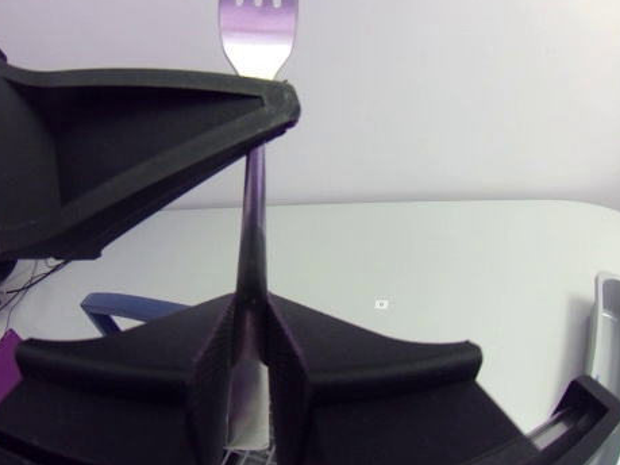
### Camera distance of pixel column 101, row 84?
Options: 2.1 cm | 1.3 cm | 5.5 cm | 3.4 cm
5.5 cm

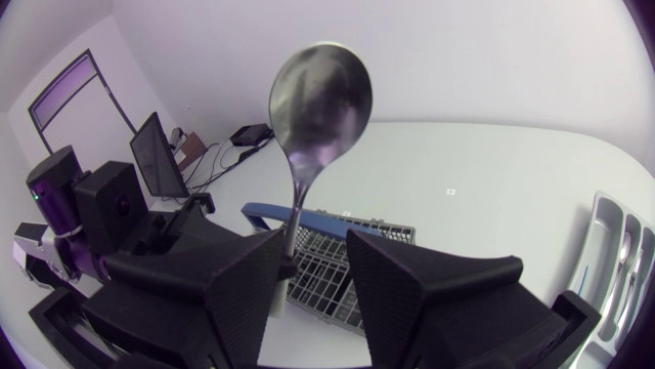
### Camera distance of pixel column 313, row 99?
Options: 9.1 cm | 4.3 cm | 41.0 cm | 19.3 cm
9.1 cm

